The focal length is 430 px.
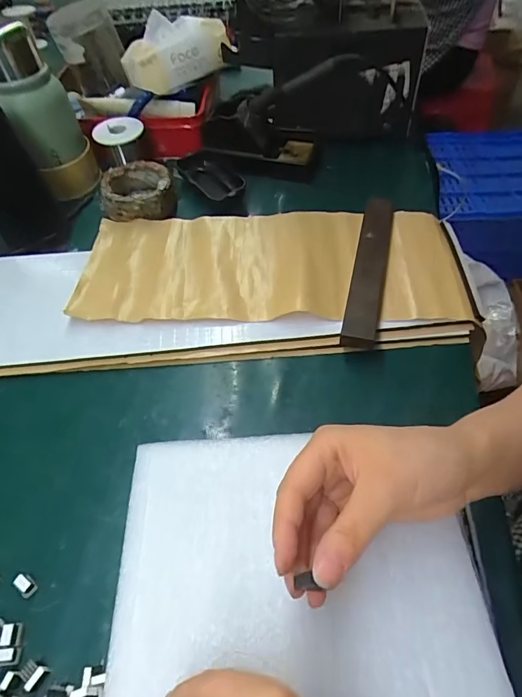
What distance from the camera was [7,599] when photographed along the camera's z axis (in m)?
0.29

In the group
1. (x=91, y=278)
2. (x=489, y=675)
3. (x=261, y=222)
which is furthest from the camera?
(x=261, y=222)

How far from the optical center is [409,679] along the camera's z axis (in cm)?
22.6

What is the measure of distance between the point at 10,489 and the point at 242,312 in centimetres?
24.5

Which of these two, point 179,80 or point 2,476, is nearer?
point 2,476

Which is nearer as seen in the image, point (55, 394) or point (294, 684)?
point (294, 684)

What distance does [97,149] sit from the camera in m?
0.55

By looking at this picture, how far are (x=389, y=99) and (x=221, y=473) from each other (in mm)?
525

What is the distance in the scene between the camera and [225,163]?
56.6cm

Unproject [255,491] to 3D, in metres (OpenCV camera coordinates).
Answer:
(-0.004, 0.095, 0.288)

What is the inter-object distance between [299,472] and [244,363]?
183 mm

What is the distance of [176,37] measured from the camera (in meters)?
0.57

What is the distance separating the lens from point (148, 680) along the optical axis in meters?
0.23

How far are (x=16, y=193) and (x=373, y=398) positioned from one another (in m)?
0.45

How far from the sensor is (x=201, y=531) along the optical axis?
0.27 meters

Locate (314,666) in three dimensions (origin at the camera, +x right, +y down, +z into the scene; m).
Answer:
(0.029, 0.170, 0.232)

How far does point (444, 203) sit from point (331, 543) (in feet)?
3.33

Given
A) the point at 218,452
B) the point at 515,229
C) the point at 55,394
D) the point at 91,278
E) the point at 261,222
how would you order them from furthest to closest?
the point at 515,229 > the point at 261,222 > the point at 91,278 > the point at 55,394 > the point at 218,452

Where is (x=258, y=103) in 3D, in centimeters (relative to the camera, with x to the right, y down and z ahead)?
(-0.4, -29.7, 52.7)

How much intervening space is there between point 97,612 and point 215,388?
18.6 cm

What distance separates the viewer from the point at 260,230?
50.0cm

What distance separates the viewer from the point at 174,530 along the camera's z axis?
27.5 cm

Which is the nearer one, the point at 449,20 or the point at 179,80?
the point at 179,80
